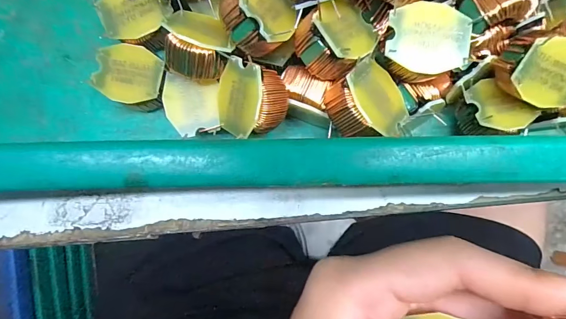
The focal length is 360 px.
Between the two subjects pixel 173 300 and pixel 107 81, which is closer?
pixel 107 81

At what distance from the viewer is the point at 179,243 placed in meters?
0.33

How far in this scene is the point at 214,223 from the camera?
0.582ft

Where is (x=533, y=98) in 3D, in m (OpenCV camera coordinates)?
(0.100, -0.024, 0.144)

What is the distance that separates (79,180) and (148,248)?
17.2 centimetres

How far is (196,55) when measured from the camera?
14.0 centimetres

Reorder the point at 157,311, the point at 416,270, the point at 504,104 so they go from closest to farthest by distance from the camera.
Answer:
1. the point at 416,270
2. the point at 504,104
3. the point at 157,311

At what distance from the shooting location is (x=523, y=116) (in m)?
0.15

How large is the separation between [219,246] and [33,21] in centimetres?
24.2

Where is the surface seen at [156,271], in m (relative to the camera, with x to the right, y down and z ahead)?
(-0.115, 0.101, 0.322)

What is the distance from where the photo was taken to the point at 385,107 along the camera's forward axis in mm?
140

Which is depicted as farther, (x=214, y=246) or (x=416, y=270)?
(x=214, y=246)

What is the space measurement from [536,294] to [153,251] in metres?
0.29

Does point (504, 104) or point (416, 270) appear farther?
point (504, 104)

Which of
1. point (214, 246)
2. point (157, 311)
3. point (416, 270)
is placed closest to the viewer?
point (416, 270)

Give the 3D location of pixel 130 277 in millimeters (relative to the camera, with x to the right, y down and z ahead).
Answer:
(-141, 109, 329)

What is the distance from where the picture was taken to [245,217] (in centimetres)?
17.8

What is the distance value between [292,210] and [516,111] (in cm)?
10.9

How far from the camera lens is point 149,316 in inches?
12.17

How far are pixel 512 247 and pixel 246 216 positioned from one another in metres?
0.37

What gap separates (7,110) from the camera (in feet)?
0.56

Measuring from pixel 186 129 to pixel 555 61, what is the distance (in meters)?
0.15

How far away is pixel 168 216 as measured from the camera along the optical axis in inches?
6.93
